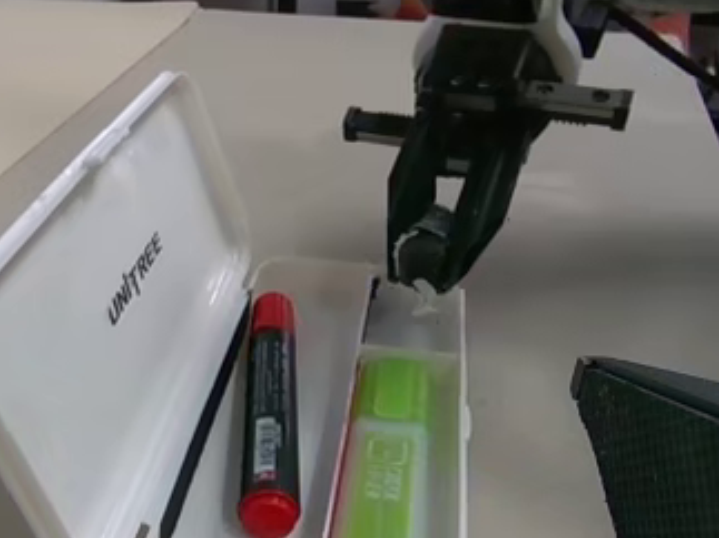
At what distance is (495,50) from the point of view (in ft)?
1.078

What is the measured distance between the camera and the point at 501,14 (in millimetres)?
317

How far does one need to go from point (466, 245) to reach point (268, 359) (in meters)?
0.082

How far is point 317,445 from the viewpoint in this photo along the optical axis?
0.901 feet

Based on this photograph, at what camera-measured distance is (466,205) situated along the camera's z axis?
0.328 m

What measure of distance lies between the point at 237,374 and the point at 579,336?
0.433 ft

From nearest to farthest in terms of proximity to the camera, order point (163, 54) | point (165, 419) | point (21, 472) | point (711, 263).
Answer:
point (21, 472)
point (165, 419)
point (711, 263)
point (163, 54)

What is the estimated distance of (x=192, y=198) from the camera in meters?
0.334

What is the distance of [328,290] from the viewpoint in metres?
0.358

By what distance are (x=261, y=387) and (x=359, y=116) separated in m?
0.130

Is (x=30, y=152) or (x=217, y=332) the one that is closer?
(x=217, y=332)

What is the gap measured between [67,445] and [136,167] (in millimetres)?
108

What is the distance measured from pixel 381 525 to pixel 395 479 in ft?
0.066

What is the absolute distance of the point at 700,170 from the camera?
496 millimetres

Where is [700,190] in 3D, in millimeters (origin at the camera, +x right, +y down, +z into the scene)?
(170, -39, 476)

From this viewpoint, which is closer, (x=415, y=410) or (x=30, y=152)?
(x=415, y=410)

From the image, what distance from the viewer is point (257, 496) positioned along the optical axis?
0.242m

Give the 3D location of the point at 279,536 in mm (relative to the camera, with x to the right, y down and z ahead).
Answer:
(-22, 75, 242)

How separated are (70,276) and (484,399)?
148 millimetres

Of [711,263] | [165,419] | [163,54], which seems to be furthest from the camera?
[163,54]

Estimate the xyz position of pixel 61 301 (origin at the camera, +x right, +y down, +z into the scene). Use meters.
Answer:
(-0.080, 0.008, 0.226)

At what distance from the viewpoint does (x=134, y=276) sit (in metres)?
0.273

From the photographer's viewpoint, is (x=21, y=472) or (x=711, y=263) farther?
(x=711, y=263)
